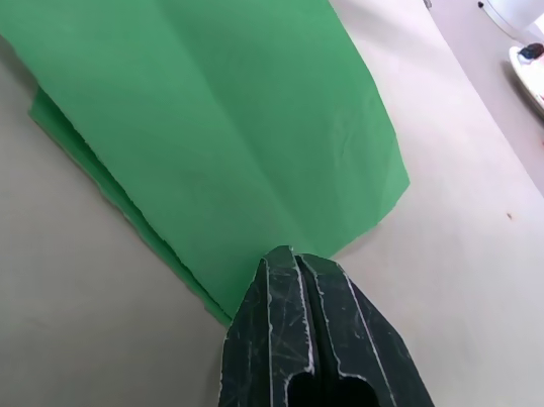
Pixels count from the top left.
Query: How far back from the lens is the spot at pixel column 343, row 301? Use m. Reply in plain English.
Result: About 0.070 m from the camera.
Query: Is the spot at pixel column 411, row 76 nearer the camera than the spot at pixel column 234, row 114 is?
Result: no
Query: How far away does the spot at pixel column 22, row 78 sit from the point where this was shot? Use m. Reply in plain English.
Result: Looks like 0.085 m.
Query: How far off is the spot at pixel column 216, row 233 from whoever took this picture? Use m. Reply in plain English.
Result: Around 0.097 m.
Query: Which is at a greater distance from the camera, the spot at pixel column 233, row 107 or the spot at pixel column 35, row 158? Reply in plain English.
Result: the spot at pixel column 233, row 107
